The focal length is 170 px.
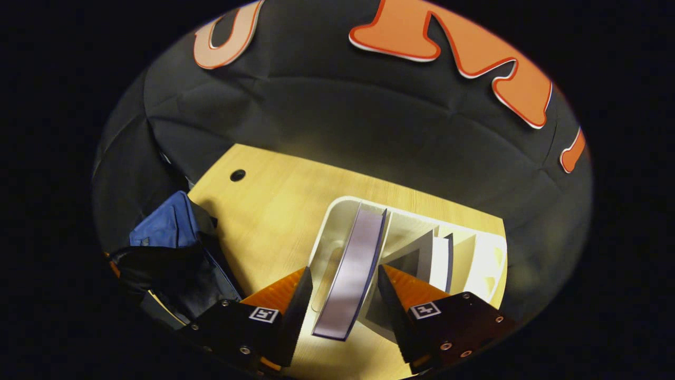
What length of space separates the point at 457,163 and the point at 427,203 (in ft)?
0.582

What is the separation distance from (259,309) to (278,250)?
29.8 cm

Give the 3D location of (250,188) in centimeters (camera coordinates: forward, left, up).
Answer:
(42.9, 24.8, 2.0)

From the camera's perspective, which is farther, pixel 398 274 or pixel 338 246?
pixel 338 246

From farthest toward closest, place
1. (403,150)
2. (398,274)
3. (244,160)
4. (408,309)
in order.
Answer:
(244,160) → (403,150) → (398,274) → (408,309)

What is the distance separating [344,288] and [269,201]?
35.3 centimetres

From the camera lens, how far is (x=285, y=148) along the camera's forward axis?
464mm

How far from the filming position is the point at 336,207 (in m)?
0.228

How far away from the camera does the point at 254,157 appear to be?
19.63 inches

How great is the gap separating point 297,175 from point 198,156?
0.381 metres

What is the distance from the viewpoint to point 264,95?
0.928ft

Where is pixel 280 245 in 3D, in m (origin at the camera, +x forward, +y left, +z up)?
(0.352, 0.131, -0.131)

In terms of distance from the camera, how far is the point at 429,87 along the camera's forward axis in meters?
0.175

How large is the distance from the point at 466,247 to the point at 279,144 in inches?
21.06

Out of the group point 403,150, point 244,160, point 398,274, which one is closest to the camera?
point 398,274

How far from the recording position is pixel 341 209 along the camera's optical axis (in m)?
0.238

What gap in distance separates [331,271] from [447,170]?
0.371 m

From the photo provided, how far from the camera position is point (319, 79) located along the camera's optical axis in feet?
0.730

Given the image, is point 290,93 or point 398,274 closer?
point 398,274

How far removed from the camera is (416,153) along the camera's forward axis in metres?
0.328

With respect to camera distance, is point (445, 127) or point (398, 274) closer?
point (398, 274)

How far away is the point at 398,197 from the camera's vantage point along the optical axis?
45.1 cm

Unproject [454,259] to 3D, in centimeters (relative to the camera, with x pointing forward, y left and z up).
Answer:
(24.0, -22.1, -13.9)
